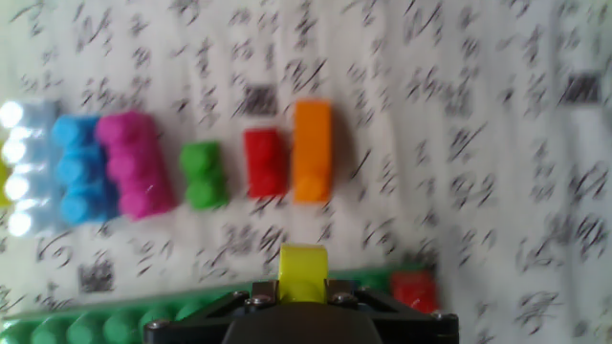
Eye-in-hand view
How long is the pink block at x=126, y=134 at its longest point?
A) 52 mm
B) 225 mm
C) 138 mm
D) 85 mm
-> D)
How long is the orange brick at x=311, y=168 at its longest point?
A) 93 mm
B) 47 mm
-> A)
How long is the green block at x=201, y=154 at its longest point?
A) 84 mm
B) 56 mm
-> B)
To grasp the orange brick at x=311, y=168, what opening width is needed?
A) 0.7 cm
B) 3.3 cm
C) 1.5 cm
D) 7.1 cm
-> B)
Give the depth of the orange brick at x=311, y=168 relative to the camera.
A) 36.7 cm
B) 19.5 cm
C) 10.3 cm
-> A)
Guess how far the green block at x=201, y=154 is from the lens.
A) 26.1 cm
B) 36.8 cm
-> B)
